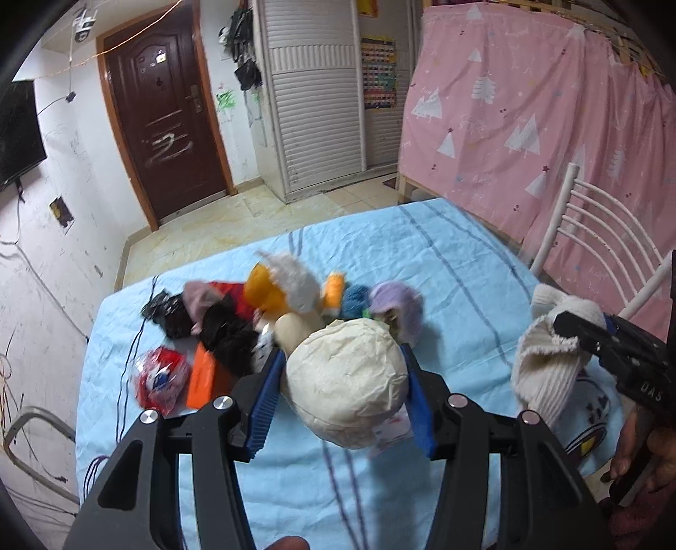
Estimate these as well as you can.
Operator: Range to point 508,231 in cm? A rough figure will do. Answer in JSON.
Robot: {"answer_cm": 112}
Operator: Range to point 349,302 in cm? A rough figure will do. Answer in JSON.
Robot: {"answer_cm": 23}
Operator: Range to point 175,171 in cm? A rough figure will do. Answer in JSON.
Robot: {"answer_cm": 179}
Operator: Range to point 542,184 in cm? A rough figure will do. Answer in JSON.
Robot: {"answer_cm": 87}
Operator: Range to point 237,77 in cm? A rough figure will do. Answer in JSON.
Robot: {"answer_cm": 119}
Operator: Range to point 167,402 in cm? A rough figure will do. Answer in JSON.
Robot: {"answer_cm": 17}
